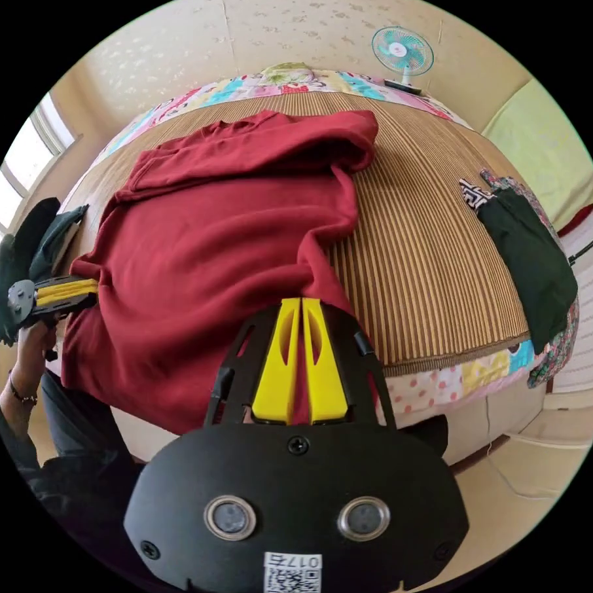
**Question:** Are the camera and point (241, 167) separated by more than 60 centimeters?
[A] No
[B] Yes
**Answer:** A

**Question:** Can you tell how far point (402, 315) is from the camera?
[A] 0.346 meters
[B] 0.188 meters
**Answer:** B

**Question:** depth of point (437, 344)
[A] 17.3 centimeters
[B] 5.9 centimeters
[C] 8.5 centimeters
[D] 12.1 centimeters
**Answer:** A

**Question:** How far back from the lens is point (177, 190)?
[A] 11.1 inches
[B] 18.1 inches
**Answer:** A

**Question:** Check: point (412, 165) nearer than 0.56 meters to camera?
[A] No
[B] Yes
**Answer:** B

